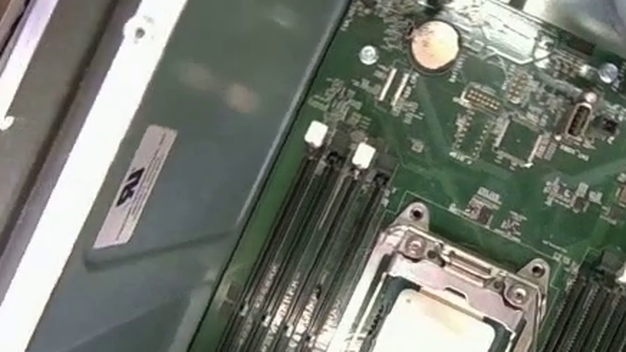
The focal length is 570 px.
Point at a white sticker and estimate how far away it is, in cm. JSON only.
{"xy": [134, 191], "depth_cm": 13.0}
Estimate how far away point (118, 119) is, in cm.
9.2
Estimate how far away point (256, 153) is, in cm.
21.6
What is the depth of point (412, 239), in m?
0.233
